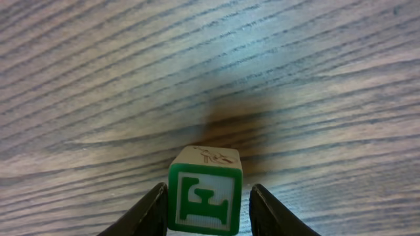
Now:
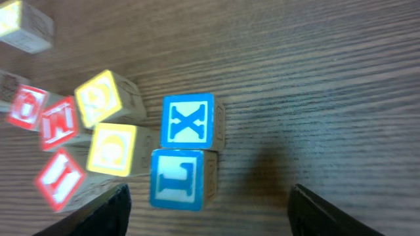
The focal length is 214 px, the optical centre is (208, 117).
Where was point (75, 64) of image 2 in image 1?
out of view
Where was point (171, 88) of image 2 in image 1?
out of view
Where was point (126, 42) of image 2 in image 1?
out of view
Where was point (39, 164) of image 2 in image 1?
out of view
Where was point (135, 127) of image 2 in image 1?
out of view
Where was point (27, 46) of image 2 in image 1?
out of view
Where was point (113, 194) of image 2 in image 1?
on the gripper
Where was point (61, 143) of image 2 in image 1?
out of view
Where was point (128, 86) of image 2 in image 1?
out of view
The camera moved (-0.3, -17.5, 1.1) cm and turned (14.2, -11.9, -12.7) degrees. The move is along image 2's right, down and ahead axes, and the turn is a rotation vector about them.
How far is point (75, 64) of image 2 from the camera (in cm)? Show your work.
In image 1: out of view, so can't triangulate
Depth by eye ~ 19.0 cm
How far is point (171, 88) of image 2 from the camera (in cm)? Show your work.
In image 1: out of view, so can't triangulate
Depth by eye ~ 15.7 cm
